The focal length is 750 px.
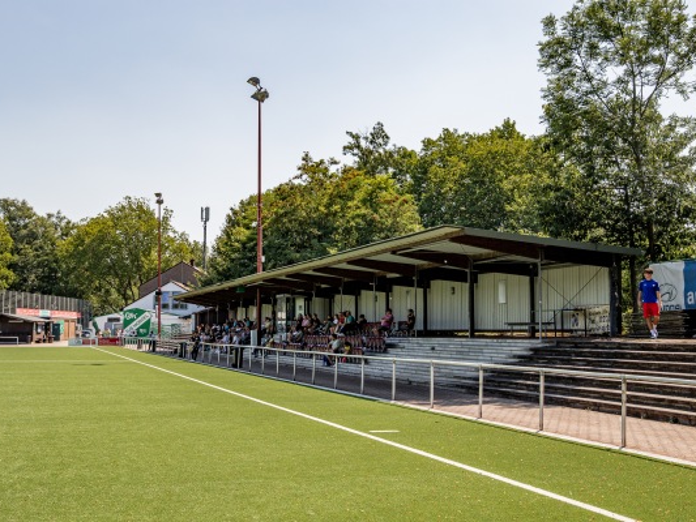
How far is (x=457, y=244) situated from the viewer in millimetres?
20003

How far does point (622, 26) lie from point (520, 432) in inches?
792

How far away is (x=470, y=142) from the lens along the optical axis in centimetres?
5296

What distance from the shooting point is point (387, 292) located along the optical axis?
3031 centimetres

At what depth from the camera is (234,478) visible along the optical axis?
6.88m

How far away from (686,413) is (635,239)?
1583 centimetres

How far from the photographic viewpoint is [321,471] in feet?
24.0

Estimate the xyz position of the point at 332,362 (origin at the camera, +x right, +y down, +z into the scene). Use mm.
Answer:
(-477, 3076, 22826)

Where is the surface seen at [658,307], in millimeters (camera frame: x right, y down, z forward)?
(6995, 1043, 16949)

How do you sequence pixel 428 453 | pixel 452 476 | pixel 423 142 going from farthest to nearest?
1. pixel 423 142
2. pixel 428 453
3. pixel 452 476

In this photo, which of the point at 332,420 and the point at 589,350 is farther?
the point at 589,350

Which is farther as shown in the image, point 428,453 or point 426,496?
point 428,453

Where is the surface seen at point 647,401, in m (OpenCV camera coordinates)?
(5.05, 2.37, 12.71)

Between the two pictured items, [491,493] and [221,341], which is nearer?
[491,493]

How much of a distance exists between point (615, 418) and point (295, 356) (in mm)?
10515

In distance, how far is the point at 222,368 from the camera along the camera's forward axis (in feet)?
88.1

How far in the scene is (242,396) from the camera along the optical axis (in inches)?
619

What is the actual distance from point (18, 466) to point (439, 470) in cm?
414

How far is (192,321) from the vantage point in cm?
6823

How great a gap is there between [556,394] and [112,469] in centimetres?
963

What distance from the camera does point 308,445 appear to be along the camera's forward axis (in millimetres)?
8990

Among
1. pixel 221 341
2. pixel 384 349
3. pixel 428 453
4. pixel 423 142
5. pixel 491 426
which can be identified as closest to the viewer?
pixel 428 453

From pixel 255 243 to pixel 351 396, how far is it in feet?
130
